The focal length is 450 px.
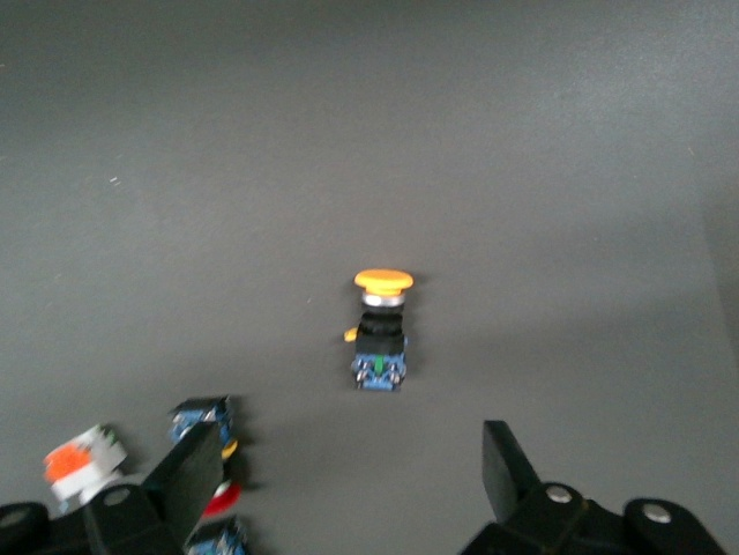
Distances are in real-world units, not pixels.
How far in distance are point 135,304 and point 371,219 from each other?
18.7 cm

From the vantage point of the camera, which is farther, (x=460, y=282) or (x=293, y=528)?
(x=293, y=528)

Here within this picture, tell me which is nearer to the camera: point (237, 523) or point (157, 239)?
point (157, 239)

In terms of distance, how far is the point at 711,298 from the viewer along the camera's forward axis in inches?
12.13

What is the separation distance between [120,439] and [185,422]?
0.263 feet

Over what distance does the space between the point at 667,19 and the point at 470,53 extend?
0.13 m

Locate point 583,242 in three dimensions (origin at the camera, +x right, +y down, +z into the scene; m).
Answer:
(0.146, -0.026, 0.308)

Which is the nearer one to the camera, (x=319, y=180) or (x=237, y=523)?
(x=319, y=180)

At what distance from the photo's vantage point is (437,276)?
318mm

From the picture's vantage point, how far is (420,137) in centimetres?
30.4

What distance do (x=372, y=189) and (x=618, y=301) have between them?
190 millimetres

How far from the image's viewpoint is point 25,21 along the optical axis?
0.31m

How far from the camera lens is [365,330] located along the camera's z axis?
30.3cm

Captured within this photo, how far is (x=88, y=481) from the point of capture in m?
0.32

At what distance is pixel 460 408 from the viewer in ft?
1.08

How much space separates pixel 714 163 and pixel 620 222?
0.230ft

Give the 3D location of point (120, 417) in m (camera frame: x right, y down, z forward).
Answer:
(-0.197, 0.108, 0.346)

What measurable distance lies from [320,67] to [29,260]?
0.850ft

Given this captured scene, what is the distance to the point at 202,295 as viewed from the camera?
1.078 feet

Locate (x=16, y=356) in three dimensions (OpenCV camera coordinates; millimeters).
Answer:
(-276, 60, 343)

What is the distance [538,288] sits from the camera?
0.31 meters
